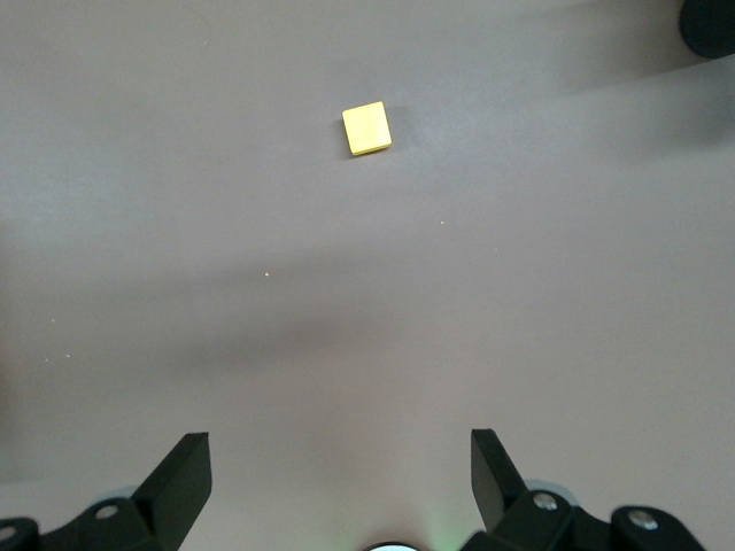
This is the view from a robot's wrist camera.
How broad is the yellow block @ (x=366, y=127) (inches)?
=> Approx. 2.0 inches.
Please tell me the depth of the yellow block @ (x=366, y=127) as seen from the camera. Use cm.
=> Approx. 52.2 centimetres.
